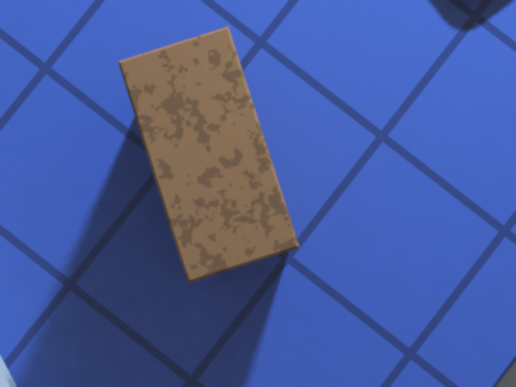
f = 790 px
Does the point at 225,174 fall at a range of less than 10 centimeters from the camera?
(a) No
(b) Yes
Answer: (a) No
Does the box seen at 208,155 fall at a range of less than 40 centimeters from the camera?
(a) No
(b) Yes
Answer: (b) Yes
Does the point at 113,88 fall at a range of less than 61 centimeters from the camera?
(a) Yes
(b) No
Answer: (a) Yes
